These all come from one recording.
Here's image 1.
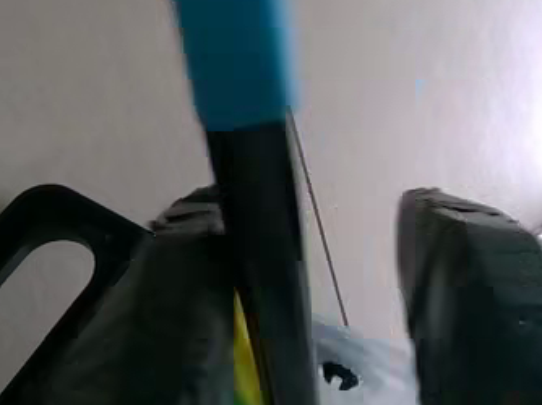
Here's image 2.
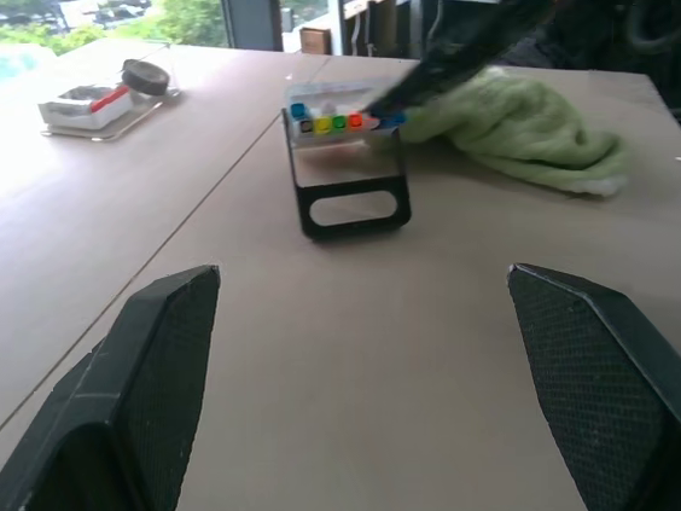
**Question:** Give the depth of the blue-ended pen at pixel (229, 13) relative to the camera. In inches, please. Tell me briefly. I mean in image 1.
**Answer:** Roughly 2 inches from the viewpoint.

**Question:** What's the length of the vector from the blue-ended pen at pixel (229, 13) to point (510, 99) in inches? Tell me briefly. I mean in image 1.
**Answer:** Best guess: 13 inches.

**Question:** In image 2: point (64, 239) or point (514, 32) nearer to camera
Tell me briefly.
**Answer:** Point (514, 32).

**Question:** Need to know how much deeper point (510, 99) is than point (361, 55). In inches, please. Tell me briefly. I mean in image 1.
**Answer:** Close to 3 inches.

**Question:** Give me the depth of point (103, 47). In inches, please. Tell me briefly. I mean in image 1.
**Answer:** 7 inches from the camera.

